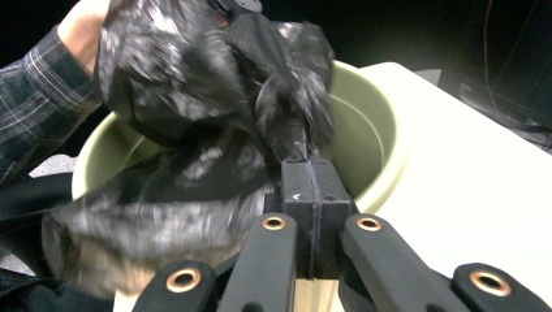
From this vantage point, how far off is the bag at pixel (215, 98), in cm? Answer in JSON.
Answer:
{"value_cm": 14.6}
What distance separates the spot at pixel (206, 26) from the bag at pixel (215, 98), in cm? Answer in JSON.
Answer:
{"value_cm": 4.1}
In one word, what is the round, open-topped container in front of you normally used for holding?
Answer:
Trash
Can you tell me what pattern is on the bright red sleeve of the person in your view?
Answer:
The sleeve isn't bright red; it's dark with a plaid pattern.
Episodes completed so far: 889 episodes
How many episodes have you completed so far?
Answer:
889 episodes
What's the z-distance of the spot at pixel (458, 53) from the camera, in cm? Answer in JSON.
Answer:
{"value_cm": 143.0}
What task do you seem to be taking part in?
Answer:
Handling a bin liner
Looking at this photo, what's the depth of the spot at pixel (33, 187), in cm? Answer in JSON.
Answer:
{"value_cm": 44.6}
